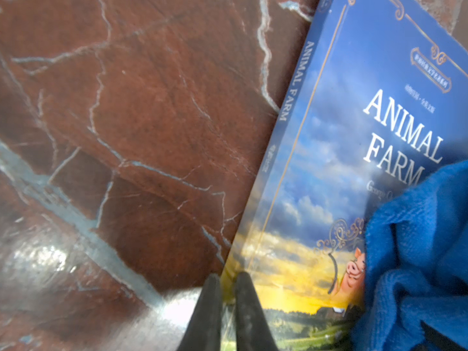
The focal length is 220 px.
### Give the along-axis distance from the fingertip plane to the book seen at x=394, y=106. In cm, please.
The book seen at x=394, y=106 is 5.2 cm ahead.

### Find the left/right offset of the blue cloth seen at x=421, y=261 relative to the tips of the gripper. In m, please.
Best guess: 0.099 m right.

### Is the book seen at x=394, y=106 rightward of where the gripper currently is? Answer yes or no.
yes

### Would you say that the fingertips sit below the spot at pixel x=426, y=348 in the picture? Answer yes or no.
No.

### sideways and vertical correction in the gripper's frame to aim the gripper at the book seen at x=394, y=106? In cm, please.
Go 8.8 cm right and 6.0 cm up.

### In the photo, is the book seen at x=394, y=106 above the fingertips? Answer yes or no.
Yes.

